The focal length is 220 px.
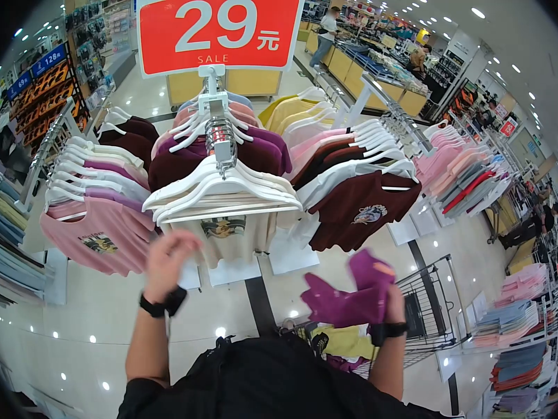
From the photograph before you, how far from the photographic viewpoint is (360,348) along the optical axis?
90.1 cm

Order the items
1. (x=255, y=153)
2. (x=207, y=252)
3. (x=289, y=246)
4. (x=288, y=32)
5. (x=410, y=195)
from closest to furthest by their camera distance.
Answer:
(x=288, y=32) < (x=255, y=153) < (x=410, y=195) < (x=207, y=252) < (x=289, y=246)

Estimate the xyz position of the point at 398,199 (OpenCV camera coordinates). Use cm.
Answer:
(44.3, -4.0, 71.2)

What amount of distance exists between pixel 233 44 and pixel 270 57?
68 millimetres

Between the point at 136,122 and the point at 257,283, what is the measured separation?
1331 mm

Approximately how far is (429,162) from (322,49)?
3235 mm

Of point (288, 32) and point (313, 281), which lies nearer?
point (288, 32)

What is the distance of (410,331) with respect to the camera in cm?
92.0

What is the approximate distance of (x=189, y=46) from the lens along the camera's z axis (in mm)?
258

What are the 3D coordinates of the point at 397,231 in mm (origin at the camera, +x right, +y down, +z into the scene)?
(1227, 217, 1971)

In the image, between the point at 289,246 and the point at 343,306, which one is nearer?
the point at 343,306

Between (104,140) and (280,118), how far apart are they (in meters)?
0.884

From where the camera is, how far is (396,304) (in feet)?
1.357

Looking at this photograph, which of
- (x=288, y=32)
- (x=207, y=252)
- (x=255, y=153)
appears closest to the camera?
(x=288, y=32)

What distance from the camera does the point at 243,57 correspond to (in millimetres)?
299

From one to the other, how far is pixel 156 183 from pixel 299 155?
484 mm

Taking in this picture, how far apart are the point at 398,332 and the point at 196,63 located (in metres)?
0.715

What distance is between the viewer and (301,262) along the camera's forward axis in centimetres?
158.2

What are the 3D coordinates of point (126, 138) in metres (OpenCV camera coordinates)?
(-0.642, -0.302, 0.698)

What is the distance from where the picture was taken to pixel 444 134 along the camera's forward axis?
1272mm

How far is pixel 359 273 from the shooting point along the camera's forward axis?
1.623 feet

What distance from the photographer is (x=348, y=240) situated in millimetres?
1044
